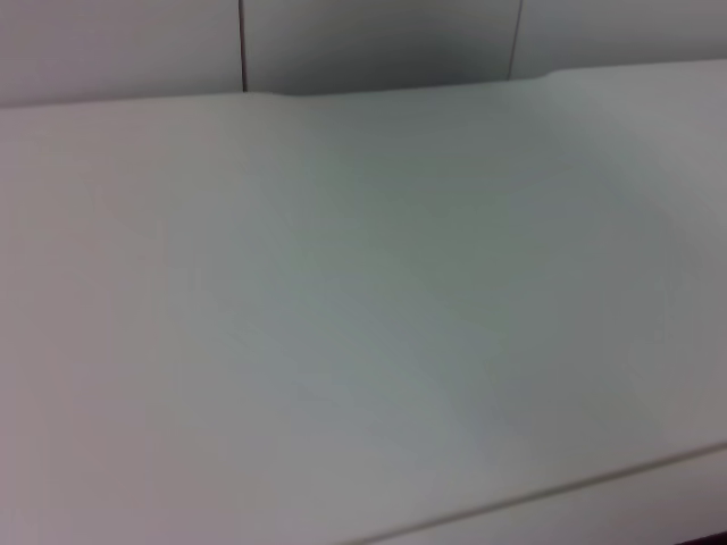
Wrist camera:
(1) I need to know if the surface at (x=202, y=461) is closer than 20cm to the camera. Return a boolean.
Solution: False
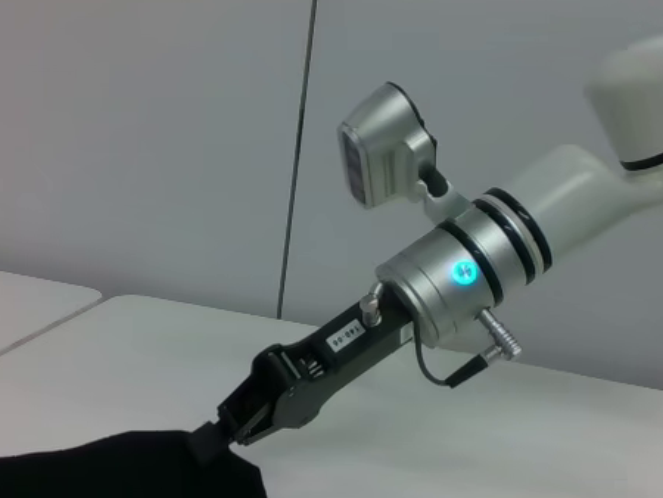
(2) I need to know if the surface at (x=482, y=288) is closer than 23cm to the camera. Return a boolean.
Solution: False
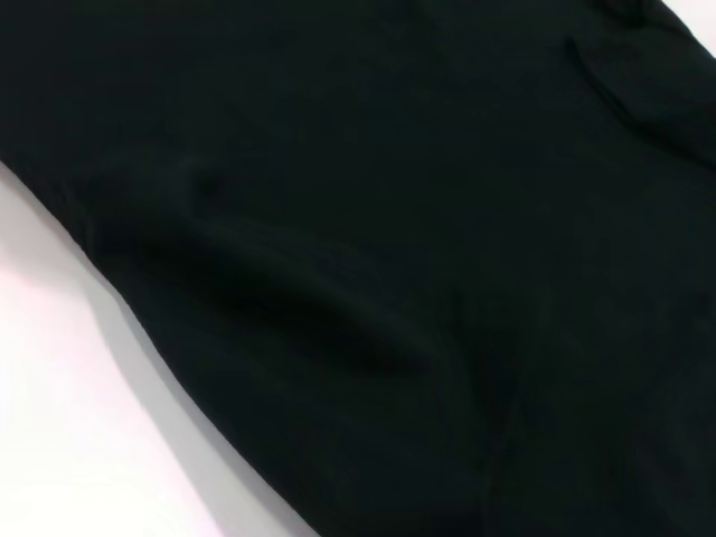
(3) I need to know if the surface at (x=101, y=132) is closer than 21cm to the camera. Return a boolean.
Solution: False
